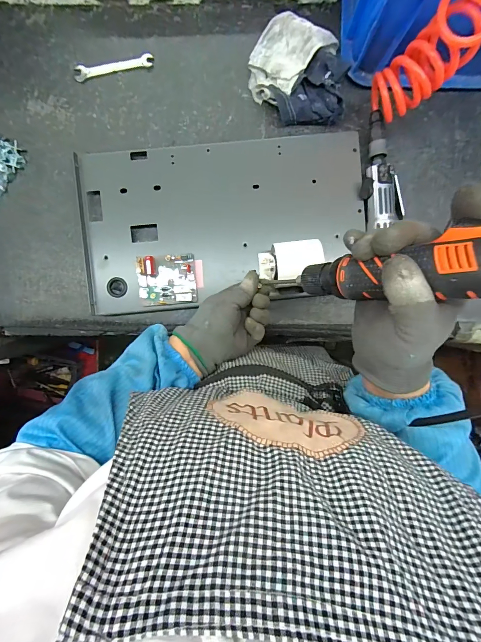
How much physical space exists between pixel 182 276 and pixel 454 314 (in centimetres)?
33.6

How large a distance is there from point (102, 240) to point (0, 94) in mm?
281

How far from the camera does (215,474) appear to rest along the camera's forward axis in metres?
0.177

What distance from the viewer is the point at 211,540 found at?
0.496 feet

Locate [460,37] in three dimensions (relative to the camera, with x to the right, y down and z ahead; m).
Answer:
(0.243, -0.312, 0.341)

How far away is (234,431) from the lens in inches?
8.13

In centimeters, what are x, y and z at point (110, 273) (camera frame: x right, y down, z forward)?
(-19.3, -7.1, 46.0)

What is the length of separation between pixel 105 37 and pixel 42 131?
6.83 inches

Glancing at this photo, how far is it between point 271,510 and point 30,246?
503 millimetres

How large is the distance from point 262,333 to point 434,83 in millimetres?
371

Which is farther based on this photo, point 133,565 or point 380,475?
point 380,475

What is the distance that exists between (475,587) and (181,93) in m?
0.615

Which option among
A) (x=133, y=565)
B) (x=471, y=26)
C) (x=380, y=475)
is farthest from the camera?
(x=471, y=26)

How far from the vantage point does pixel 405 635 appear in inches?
5.17

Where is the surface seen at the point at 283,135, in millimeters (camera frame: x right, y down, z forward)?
(67, -288, 481)

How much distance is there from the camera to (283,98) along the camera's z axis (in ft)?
1.454

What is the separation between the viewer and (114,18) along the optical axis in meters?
0.475

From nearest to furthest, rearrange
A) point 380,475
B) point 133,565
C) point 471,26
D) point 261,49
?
point 133,565 → point 380,475 → point 471,26 → point 261,49

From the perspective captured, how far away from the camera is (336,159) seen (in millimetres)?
467

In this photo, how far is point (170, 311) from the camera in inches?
18.65

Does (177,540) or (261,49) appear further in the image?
(261,49)

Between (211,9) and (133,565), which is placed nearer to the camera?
(133,565)

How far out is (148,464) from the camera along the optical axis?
0.184 meters
